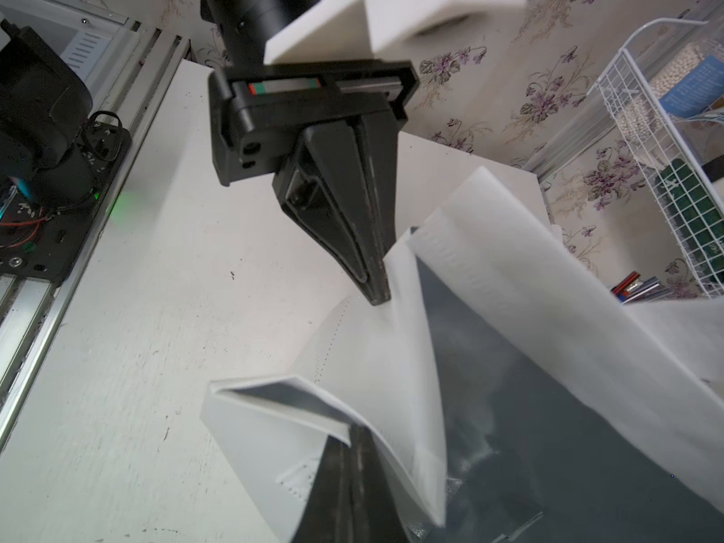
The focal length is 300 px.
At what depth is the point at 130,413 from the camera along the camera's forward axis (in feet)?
0.90

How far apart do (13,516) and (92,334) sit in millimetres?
137

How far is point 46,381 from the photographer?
260 millimetres

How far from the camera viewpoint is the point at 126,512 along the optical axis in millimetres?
247

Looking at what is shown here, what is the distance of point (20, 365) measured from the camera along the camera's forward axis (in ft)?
0.86

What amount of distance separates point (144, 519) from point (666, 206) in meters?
0.57

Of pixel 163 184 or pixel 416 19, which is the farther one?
pixel 163 184

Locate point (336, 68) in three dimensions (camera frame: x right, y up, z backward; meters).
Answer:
(-0.011, 0.083, -0.132)

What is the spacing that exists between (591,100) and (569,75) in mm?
74

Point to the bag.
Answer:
[518,376]

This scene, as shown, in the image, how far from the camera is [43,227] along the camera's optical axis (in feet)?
0.97

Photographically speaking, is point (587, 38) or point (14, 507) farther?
point (587, 38)

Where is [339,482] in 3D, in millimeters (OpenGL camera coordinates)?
(-6, -46, -72)

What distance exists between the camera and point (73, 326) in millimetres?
283

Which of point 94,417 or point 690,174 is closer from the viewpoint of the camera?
point 94,417

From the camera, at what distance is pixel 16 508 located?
0.740 feet

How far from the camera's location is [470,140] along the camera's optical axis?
0.66m

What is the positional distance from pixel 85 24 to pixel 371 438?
0.66 m
